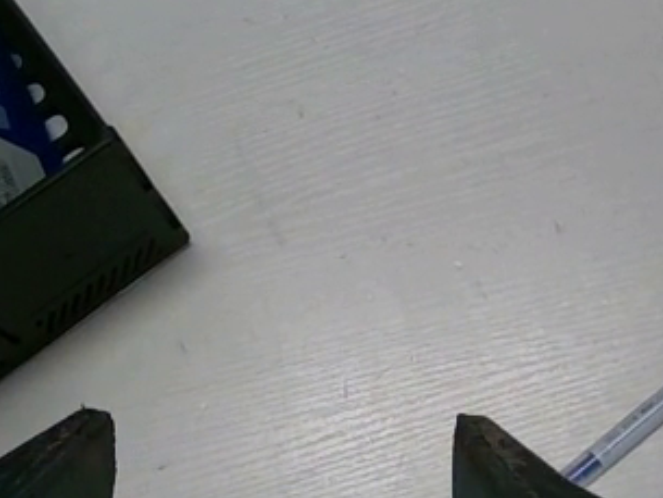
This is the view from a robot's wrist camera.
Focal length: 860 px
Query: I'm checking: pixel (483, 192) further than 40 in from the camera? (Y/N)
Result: N
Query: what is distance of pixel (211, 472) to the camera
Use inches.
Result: 13.4
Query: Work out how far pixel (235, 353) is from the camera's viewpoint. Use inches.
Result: 14.1
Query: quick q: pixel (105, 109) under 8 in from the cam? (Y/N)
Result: N
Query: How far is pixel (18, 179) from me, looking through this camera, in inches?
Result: 13.6
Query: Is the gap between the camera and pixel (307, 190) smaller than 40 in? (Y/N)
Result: Y
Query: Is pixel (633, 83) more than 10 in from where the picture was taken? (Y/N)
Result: Y
